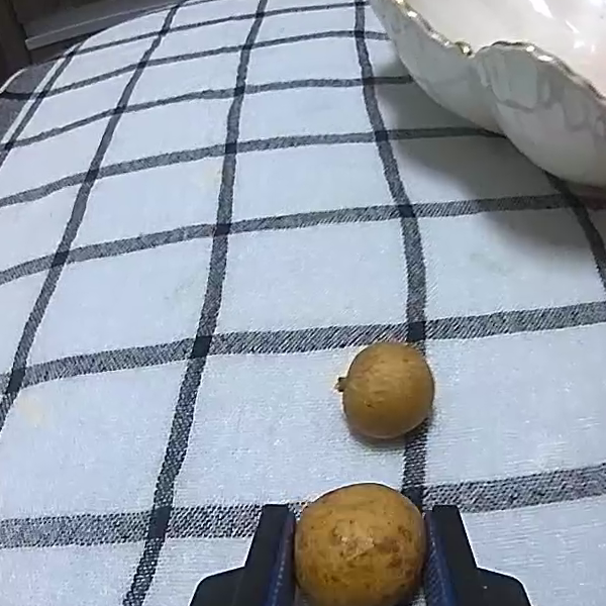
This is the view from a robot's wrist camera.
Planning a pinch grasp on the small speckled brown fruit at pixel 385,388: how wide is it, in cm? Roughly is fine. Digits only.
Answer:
2
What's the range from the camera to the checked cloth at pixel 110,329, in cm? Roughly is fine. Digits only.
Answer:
18
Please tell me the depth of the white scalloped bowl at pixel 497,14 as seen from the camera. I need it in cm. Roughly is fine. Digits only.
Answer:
28
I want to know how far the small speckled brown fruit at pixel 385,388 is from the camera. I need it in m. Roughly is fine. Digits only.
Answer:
0.14
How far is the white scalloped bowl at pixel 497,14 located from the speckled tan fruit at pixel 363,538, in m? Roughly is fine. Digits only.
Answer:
0.29
